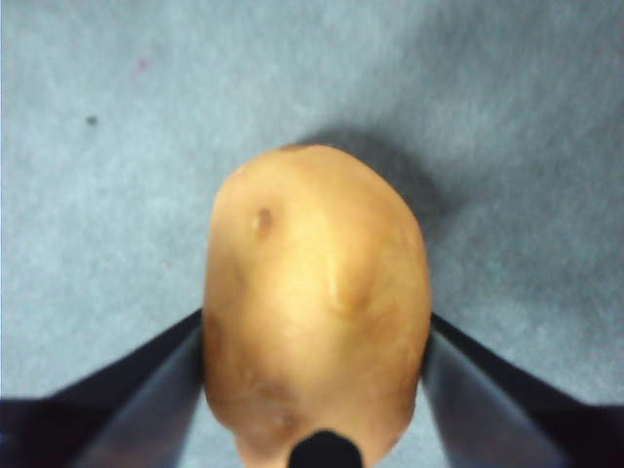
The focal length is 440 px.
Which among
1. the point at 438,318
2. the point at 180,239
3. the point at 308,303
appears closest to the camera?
the point at 308,303

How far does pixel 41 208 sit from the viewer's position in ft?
0.503

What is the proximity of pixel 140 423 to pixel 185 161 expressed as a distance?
0.280ft

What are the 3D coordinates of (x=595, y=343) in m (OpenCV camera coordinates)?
(0.089, 0.036, 0.143)

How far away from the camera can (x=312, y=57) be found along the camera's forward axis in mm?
134

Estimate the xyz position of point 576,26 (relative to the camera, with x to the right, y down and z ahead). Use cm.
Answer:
(7.3, -5.8, 12.4)

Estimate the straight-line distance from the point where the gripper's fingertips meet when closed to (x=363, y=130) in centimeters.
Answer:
5.9

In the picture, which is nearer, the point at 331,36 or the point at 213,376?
the point at 213,376

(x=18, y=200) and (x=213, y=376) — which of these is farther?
(x=18, y=200)

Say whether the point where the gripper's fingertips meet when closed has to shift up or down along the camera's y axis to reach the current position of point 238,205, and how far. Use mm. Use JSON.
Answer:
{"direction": "up", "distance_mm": 32}

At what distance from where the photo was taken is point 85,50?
14.0cm

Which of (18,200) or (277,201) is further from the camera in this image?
(18,200)

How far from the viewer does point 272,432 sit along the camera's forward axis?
0.092m

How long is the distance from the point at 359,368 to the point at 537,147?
89 millimetres

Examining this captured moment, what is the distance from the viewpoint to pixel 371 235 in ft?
0.304

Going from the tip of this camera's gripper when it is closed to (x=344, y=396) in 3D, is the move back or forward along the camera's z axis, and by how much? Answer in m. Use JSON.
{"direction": "back", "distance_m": 0.044}

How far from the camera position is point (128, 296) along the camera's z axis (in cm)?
15.7

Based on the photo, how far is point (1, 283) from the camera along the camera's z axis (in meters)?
0.162

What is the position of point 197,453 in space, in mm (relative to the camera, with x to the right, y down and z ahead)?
(-47, 85, 169)

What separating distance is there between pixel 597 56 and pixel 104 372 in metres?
0.150

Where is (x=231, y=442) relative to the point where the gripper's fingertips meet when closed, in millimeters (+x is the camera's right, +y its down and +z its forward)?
(-33, 53, 32)

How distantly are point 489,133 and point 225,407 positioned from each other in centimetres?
10.5

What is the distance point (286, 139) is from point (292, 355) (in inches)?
2.99

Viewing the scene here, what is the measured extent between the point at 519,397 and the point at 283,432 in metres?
0.047

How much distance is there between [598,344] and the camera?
0.471ft

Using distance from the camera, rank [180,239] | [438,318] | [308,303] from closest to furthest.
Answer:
[308,303]
[438,318]
[180,239]

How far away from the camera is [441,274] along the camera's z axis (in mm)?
144
